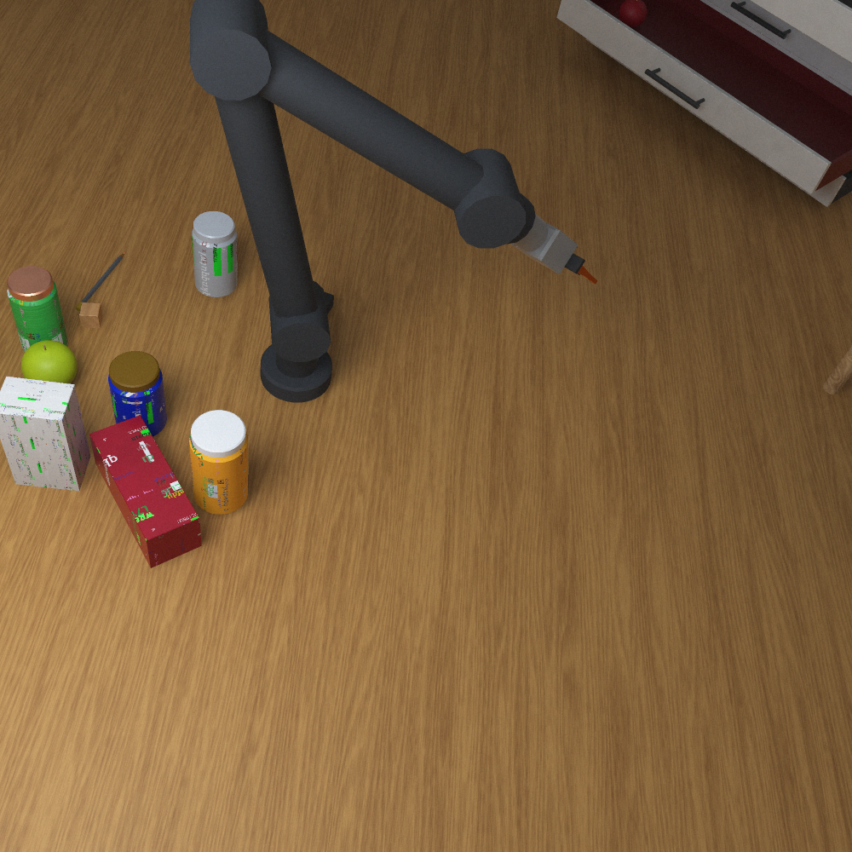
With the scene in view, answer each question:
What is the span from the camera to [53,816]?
41.34 inches

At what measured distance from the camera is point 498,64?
2.142m

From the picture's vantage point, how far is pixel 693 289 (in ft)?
5.782

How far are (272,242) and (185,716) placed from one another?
60.2 centimetres

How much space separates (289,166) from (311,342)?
0.589 m

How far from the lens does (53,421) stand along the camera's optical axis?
118.4cm

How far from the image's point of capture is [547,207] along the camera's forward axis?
6.064 feet

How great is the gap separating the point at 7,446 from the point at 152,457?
0.600 feet

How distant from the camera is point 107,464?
1256mm

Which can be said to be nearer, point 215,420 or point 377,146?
point 377,146

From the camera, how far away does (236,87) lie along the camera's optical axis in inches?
40.34

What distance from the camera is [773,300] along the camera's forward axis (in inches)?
69.96

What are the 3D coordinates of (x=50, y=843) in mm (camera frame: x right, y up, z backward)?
(-411, -457, -1034)

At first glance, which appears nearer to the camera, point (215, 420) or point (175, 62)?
point (215, 420)

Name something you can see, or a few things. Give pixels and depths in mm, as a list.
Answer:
- box (146, 491): 1240 mm

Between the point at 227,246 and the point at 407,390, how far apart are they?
36.3cm

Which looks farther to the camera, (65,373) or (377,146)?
(65,373)

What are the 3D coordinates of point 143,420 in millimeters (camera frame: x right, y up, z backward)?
(-400, 8, -1336)
